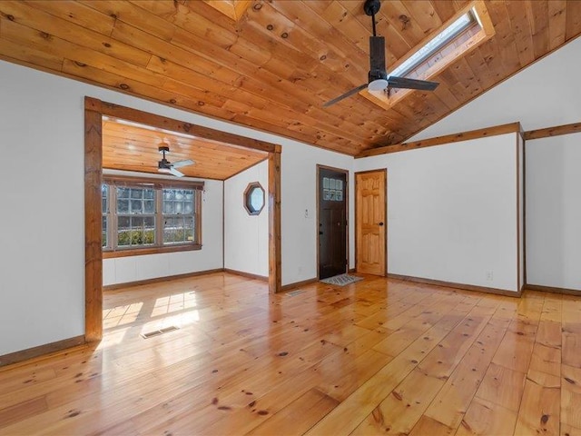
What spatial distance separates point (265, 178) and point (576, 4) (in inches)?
186

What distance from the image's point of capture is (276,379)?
208cm

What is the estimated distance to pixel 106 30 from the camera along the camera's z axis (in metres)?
2.25

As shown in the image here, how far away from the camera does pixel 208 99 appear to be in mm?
3309

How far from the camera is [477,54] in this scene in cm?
385

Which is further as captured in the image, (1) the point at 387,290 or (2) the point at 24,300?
(1) the point at 387,290

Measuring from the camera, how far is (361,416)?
169 cm

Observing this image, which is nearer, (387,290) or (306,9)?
(306,9)

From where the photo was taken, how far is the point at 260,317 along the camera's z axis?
133 inches

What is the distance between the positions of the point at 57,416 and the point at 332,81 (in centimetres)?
390

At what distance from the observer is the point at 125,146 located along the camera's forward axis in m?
4.08

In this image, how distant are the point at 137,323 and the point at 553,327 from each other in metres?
4.50

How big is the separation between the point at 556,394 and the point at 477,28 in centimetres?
391

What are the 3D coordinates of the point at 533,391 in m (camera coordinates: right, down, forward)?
(1.63, 1.16, 1.91)

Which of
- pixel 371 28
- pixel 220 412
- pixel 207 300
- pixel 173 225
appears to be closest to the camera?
pixel 220 412

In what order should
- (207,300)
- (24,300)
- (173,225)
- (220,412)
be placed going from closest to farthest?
(220,412)
(24,300)
(207,300)
(173,225)

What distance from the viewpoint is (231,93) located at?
10.9 feet

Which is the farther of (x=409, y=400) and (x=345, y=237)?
(x=345, y=237)

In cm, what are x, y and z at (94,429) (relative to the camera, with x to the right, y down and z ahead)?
(-109, 118, 159)

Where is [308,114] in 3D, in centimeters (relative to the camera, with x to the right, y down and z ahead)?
(26, -151, 416)

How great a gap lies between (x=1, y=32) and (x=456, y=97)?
570 centimetres

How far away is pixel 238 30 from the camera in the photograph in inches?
100

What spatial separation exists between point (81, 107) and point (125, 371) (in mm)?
2345
